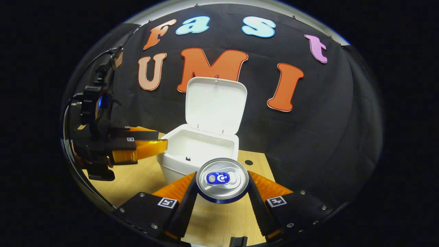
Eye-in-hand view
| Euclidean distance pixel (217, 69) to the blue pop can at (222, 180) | 49.0 cm |
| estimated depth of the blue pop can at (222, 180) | 11.1 cm |
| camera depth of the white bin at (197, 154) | 41.7 cm |
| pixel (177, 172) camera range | 21.4 cm |
